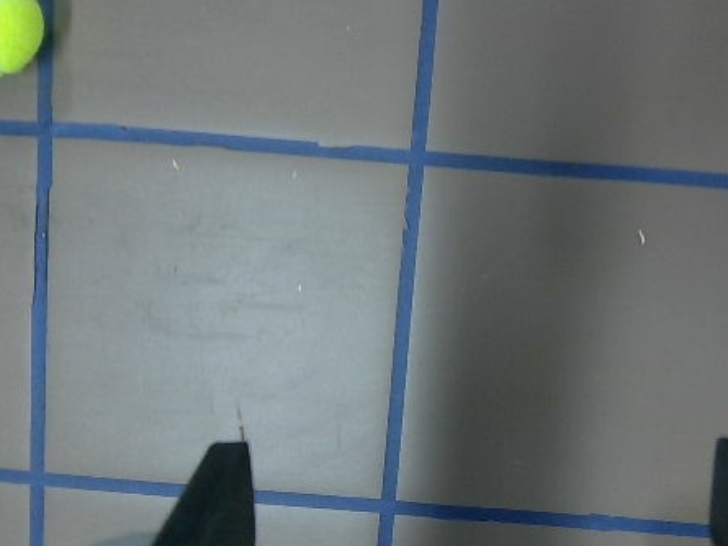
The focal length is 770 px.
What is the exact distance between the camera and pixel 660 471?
1.652ft

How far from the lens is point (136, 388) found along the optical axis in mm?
526

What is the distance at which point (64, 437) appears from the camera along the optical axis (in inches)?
21.06

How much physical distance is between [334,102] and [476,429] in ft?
0.769

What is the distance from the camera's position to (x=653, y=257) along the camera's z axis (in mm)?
485

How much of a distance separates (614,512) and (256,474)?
0.805ft

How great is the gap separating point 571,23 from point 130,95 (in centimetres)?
28.2

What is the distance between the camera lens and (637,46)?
468 mm

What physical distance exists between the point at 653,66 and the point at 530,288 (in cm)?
16.0

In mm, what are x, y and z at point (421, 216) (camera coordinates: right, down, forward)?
(37, -37, 494)

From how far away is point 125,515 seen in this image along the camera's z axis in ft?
1.768

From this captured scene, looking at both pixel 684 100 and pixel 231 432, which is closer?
pixel 684 100

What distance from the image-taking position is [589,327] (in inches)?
19.46

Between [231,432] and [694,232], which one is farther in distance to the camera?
[231,432]

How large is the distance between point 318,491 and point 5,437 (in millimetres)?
214

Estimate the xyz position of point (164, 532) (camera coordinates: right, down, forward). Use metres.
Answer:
(-0.029, 0.038, 0.115)

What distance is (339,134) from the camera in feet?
1.611

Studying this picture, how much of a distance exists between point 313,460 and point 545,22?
324 millimetres

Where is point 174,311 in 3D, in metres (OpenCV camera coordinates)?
(-0.124, 0.025, 0.516)

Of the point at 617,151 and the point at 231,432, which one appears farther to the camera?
the point at 231,432

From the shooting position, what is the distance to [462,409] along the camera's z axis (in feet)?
1.670
